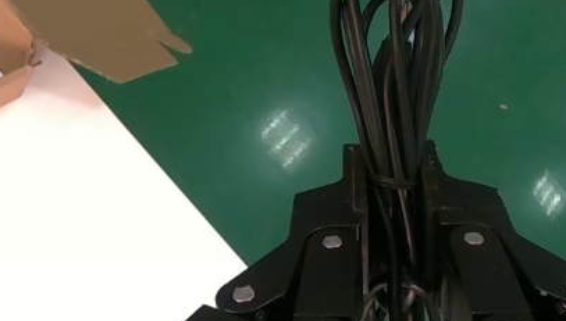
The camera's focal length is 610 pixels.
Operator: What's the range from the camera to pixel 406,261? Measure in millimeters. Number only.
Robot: 138
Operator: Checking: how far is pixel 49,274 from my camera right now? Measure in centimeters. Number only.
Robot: 43
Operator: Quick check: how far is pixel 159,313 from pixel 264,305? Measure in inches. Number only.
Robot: 15
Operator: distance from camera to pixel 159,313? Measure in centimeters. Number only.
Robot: 45
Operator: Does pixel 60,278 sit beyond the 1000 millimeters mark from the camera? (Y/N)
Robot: N.
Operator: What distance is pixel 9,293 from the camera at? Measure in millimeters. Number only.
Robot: 415
